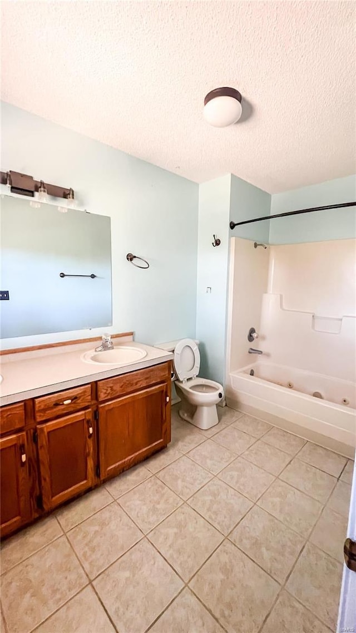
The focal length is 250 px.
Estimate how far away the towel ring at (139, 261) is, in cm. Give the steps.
Opposite edges: (126, 255), (149, 268)
True size ≈ 23.5 cm
Apparent size = √((149 - 126)² + (268 - 255)²) = 26 px
Distance = focal length · true size / apparent size = 250 · 23.5 / 26 = 226.0 cm
